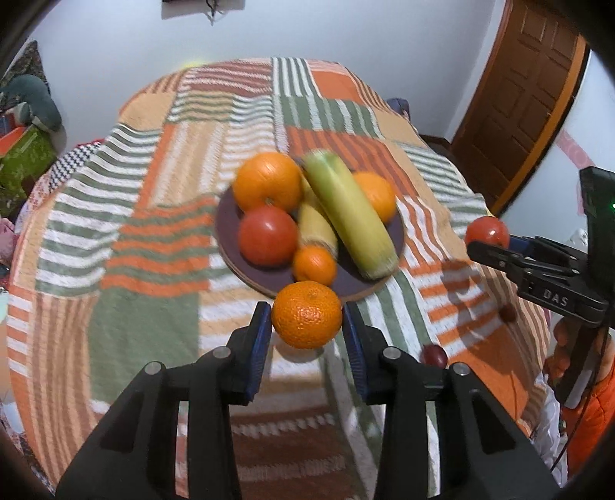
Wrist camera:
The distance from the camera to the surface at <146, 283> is 17.3 cm.
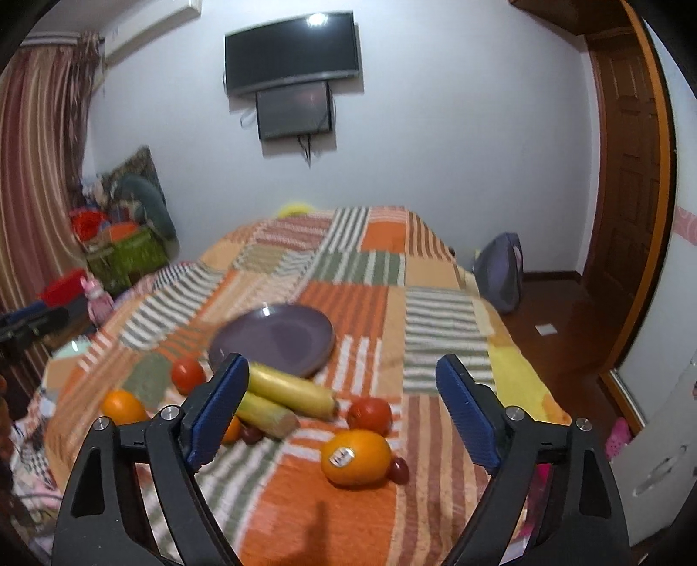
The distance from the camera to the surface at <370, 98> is 117.6 cm.
